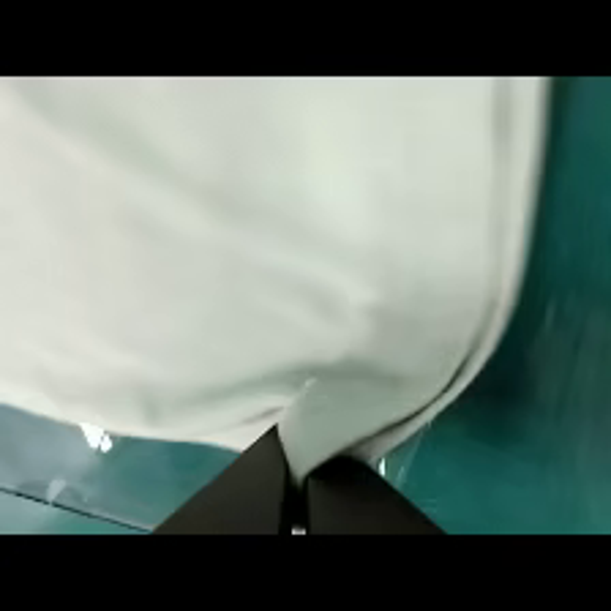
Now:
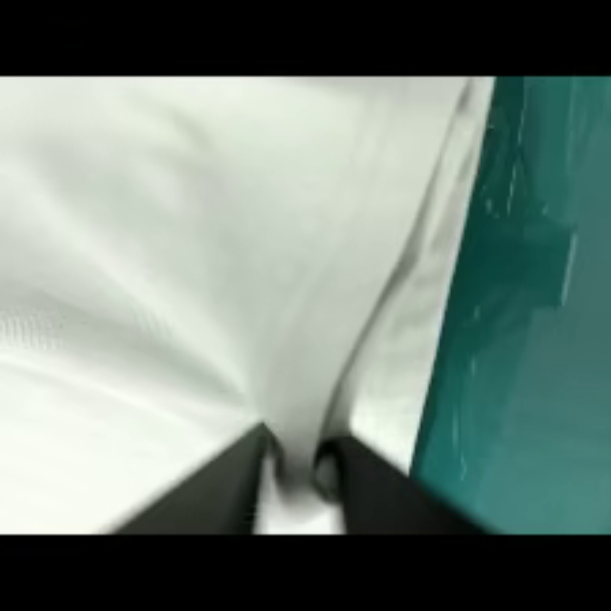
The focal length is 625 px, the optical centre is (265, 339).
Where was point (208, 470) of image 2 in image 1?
on the gripper
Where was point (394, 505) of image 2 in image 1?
on the gripper
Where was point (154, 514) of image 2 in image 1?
on the gripper
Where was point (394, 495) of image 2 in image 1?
on the gripper
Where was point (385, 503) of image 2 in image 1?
on the gripper
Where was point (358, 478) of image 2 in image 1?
on the gripper
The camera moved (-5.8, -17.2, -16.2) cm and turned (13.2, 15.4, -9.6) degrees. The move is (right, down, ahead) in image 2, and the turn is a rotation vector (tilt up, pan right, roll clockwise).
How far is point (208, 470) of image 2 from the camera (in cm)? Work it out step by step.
Match in image 1: it moves with the camera, so can't triangulate
Depth: about 13.1 cm
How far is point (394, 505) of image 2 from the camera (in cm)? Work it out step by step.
Match in image 1: it moves with the camera, so can't triangulate
Depth: about 11.3 cm
